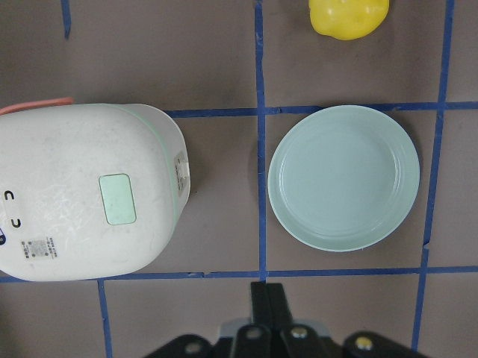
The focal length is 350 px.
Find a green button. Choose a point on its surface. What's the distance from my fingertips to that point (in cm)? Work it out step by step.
Where the fingertips would meet: pixel (266, 306), depth ~ 16.0 cm
Green button: pixel (116, 193), depth ~ 30.0 cm
Forward = object depth - fingertip depth = 30.0 - 16.0 = 14.0 cm
Right of the fingertips ~ -12.1 cm
Down from the fingertips ~ -4.5 cm
Distance = sqrt(forward**2 + right**2 + down**2) = sqrt(14.0**2 + (-12.1)**2 + (-4.5)**2) = 19.0 cm
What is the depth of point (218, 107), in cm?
46.5
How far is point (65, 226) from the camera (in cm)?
30.6
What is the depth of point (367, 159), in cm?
47.3
